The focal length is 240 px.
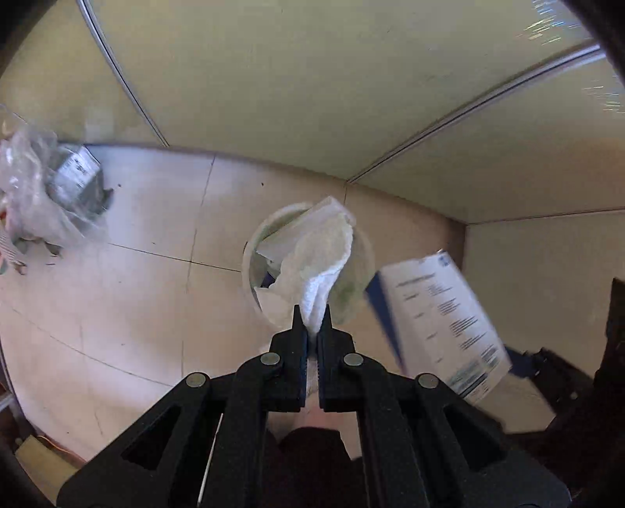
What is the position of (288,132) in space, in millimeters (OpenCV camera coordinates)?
(-34, -158, 291)

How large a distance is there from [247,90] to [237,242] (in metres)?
0.280

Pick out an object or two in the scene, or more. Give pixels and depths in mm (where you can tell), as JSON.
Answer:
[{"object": "crumpled white tissue", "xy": [320, 254]}, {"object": "round white trash bin", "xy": [361, 242], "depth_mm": 322}, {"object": "grey carton", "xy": [51, 188]}]

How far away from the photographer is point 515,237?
0.370 m

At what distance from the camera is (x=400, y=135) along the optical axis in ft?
0.802

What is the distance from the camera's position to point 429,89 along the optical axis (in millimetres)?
154

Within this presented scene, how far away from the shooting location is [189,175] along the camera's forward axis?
0.399 m

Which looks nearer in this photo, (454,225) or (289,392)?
(289,392)

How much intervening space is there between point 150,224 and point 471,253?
706mm

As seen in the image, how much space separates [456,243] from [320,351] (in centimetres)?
57.9

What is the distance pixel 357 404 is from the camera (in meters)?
0.064

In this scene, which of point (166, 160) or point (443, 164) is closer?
point (443, 164)

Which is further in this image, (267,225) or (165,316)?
(165,316)

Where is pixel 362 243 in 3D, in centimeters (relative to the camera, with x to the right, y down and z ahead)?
(6.6, -1.1, 32.2)

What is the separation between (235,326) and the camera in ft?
1.421

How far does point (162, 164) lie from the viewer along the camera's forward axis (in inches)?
15.04

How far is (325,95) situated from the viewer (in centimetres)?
20.0

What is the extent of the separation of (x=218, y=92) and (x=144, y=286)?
0.374m
